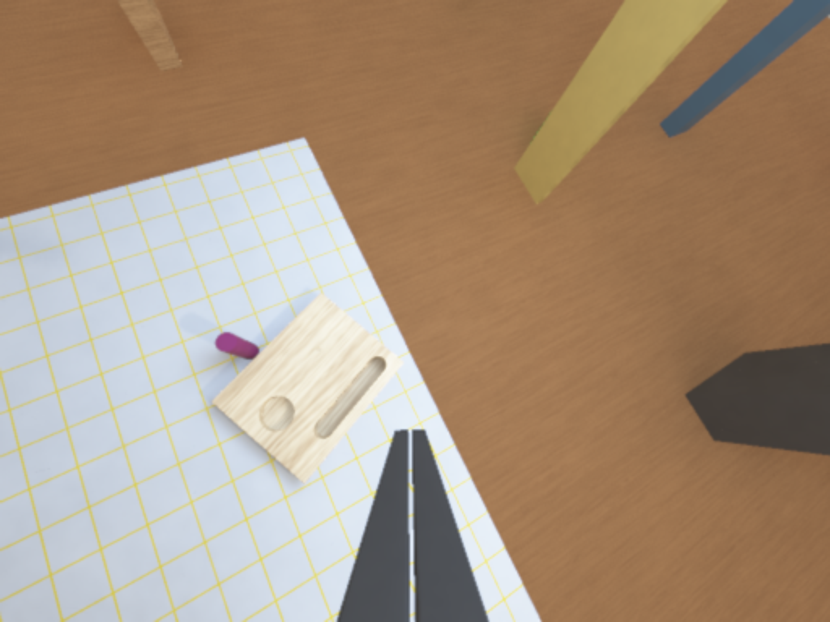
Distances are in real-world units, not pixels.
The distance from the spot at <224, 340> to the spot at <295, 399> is 0.088 metres.
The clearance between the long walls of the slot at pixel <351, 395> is 0.019 metres.
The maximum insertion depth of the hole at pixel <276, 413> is 0.014 metres.
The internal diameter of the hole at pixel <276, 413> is 0.034 metres.
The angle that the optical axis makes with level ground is 72 deg.
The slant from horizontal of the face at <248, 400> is 0 deg.
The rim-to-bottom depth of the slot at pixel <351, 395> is 0.022 metres.
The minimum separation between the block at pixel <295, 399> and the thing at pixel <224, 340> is 0.008 metres.
